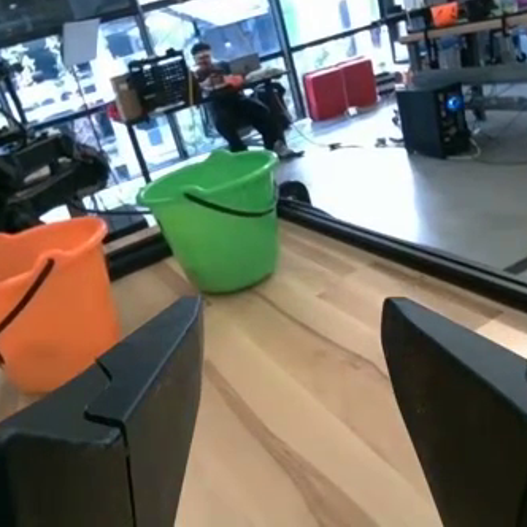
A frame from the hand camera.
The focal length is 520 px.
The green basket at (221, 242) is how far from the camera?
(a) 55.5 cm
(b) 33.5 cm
(a) 55.5 cm

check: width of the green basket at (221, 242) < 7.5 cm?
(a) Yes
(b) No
(b) No

